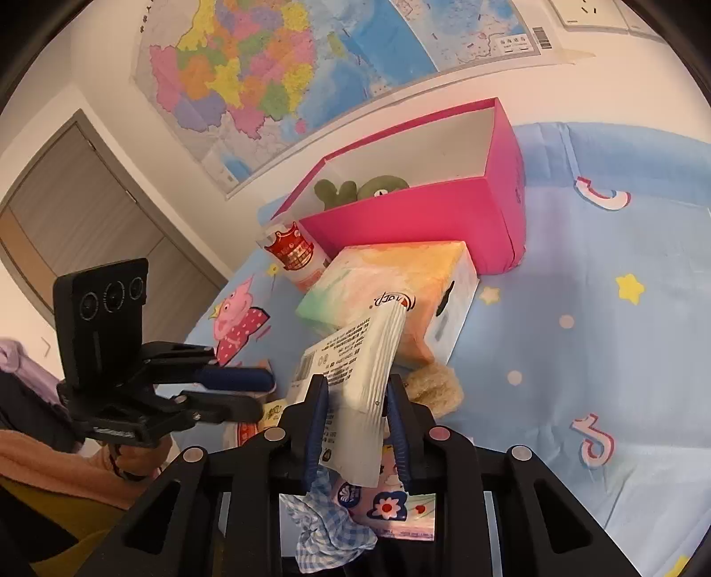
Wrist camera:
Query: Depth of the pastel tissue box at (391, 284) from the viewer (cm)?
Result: 18.3 cm
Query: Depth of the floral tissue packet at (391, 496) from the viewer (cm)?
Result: 10.9 cm
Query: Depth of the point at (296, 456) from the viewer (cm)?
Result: 7.2 cm
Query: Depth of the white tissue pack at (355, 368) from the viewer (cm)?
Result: 11.6 cm
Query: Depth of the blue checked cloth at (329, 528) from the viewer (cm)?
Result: 9.6 cm
